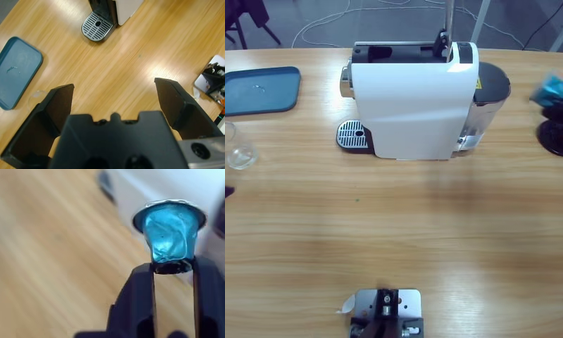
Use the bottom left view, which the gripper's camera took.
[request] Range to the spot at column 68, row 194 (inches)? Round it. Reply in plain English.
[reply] The spot at column 68, row 194 sits 20 inches from the camera.
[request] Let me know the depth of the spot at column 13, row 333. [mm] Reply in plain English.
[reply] The z-distance from the camera to the spot at column 13, row 333 is 377 millimeters.
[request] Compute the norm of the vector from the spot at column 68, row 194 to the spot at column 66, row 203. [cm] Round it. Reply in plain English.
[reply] The straight-line distance between the spot at column 68, row 194 and the spot at column 66, row 203 is 2 centimeters.
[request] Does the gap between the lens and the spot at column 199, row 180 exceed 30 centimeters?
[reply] nope
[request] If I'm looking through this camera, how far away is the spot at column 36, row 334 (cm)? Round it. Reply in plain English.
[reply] The spot at column 36, row 334 sits 37 centimeters from the camera.
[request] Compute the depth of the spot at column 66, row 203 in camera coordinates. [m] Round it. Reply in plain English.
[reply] The camera sees the spot at column 66, row 203 at a depth of 0.49 meters.
